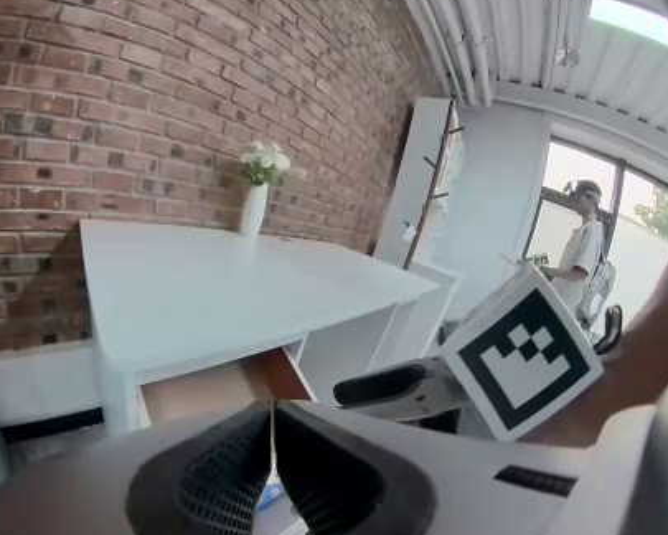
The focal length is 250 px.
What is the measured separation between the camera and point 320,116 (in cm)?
105.8

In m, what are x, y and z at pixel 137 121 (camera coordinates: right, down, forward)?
(-0.495, -0.406, 0.478)

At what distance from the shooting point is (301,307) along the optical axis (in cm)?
38.0

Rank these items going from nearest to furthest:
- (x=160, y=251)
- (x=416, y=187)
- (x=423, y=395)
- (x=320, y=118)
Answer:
1. (x=423, y=395)
2. (x=160, y=251)
3. (x=320, y=118)
4. (x=416, y=187)

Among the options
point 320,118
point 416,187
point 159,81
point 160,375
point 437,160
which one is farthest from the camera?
point 416,187

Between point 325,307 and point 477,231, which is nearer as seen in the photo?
point 325,307

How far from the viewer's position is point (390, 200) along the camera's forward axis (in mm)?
1997

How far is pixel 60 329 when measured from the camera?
1.418 ft

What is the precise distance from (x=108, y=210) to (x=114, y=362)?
0.60 meters

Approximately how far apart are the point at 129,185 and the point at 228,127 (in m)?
0.38

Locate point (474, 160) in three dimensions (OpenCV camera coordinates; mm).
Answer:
(1633, -1198, 2695)

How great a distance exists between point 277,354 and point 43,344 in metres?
0.71

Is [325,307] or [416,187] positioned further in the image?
[416,187]

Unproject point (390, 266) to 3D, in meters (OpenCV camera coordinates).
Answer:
(0.263, -0.005, 1.189)

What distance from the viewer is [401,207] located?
5.848 feet

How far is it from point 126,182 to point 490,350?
79.1 cm

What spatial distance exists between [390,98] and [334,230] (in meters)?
0.97

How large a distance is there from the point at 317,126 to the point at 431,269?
116.1cm

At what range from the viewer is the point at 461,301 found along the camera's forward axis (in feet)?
9.10

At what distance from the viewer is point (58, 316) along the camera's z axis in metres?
0.42

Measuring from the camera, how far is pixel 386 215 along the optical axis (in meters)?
1.85

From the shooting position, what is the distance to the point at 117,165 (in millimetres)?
474

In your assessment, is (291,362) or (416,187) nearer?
(291,362)
